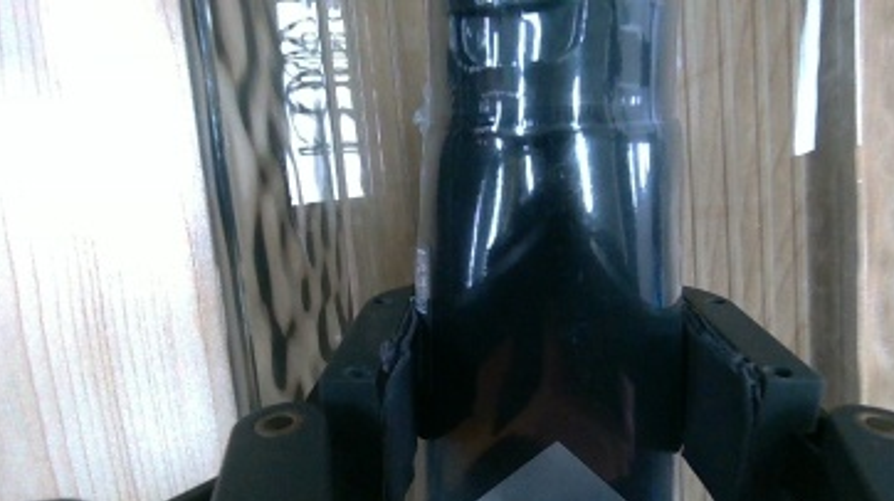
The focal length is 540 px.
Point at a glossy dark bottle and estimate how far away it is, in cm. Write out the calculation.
Location: (547, 282)
Edge pixels: (419, 296), (678, 293)
Apparent size = √((678 − 419)² + (296 − 293)²) = 259 px
Actual size ≈ 4.2 cm
Depth = focal length × actual size / apparent size = 540 × 4.2 / 259 = 8.8 cm
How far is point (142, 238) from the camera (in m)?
0.146
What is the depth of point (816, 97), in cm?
15.0
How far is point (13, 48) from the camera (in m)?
0.139
